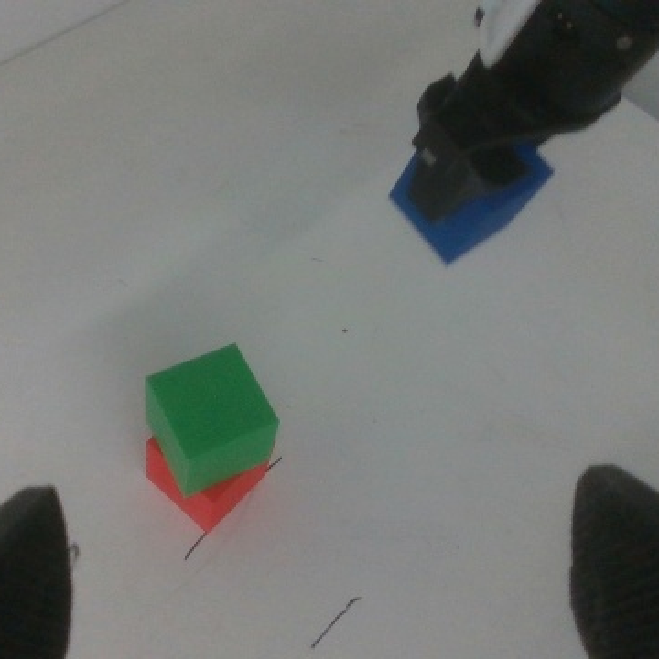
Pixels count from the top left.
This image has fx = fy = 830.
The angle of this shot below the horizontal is 55°.
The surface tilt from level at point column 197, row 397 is 5°.
